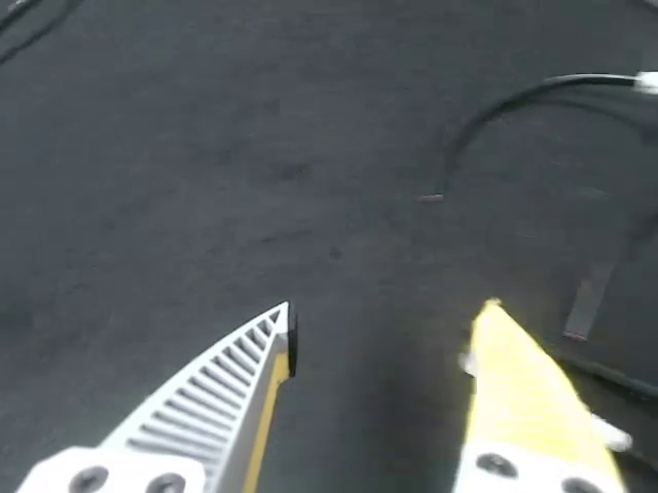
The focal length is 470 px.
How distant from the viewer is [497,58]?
0.240m

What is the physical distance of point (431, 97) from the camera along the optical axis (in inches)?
9.06

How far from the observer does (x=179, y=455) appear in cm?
7.9

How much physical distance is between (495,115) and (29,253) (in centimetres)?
21.8

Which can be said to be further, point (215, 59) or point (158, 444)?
point (215, 59)

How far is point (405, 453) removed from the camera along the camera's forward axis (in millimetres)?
161

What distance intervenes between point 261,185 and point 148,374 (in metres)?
0.091

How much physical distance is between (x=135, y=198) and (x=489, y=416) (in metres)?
0.174

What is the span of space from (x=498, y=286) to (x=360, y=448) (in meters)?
0.082

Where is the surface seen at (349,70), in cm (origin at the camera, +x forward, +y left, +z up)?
(24.0, -1.6, 8.8)

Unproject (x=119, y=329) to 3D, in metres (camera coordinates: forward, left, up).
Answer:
(0.183, 0.077, -0.034)

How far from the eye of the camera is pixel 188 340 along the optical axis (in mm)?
180

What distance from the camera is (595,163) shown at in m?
0.209

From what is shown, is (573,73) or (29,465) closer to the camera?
(29,465)

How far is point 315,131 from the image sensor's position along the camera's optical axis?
0.733ft

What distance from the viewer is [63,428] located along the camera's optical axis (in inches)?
6.60

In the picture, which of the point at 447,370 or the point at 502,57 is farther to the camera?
the point at 502,57
